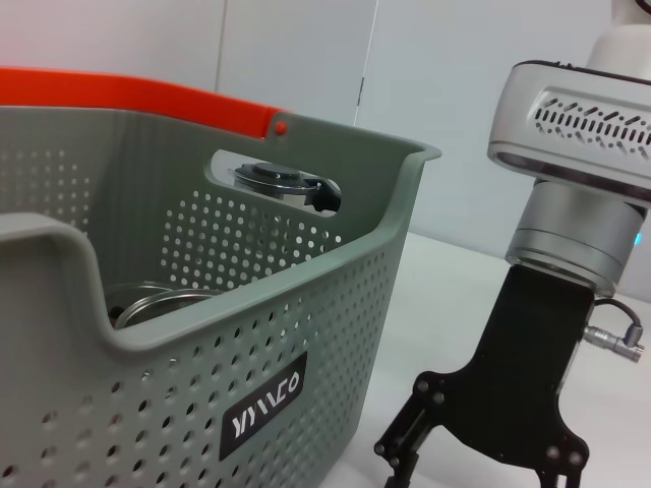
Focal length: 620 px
what's the real distance the point at (108, 35) to the point at (459, 121)
No need to be exact.
=> About 21 inches
Measure the point at (191, 172) to the point at (33, 49), straight line. No need to be exact.
=> About 5 inches
Measure how far the point at (450, 178) and the point at (117, 337) are from each other. No need to be exact.
=> About 31 inches
